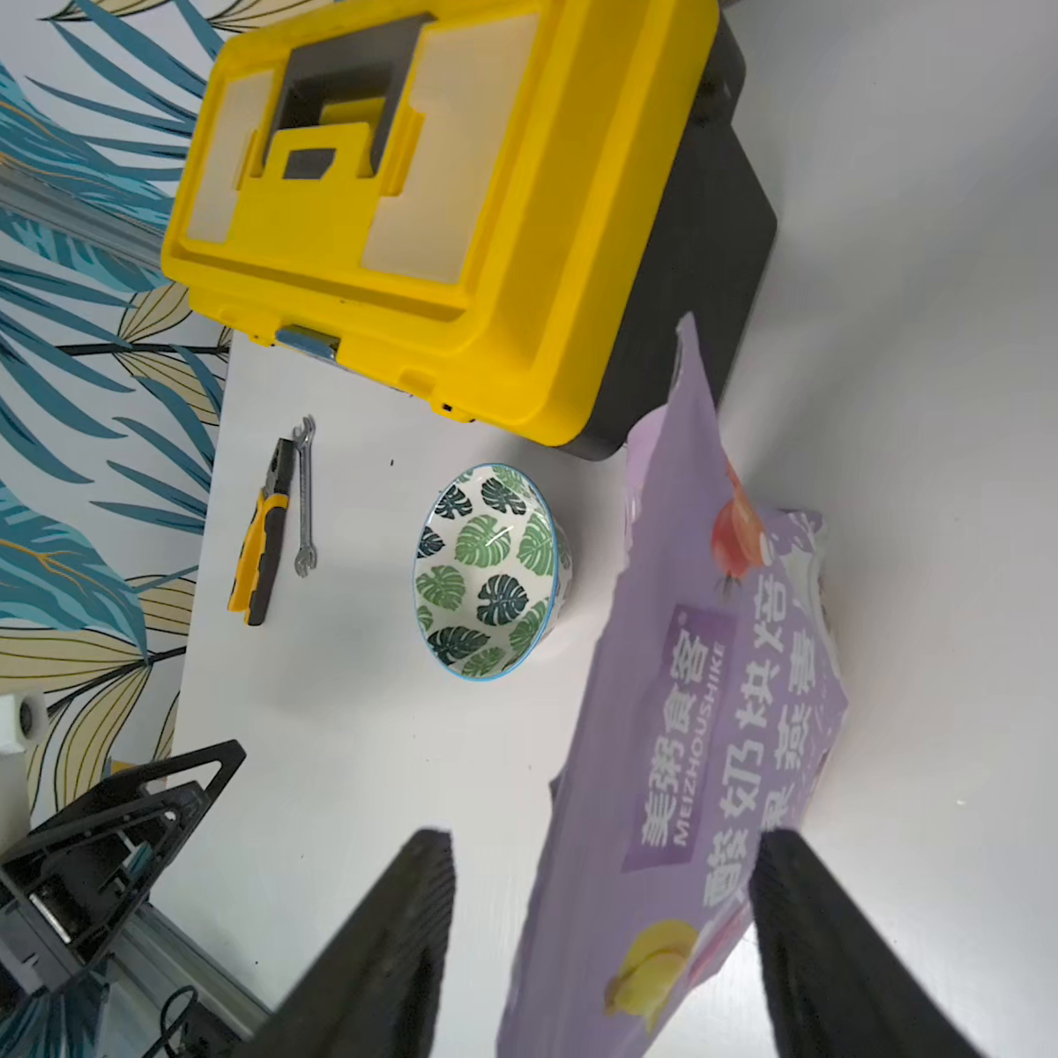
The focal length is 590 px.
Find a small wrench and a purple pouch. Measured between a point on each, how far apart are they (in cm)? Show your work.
Small wrench: pixel (301, 431), depth: about 59.9 cm
Purple pouch: pixel (712, 707), depth: about 15.3 cm
Gap in the image plane: about 35.5 cm
Depth gap = 59.9 - 15.3 = 44.6 cm
Total distance = sqrt(gap in the image plane^2 + depth gap^2) = sqrt(35.5^2 + 44.6^2) = 57.0 cm
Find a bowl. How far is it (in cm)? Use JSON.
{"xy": [495, 567], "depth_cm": 41.6}
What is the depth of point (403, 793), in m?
0.453
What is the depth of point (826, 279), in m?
0.320
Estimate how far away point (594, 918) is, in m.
0.113
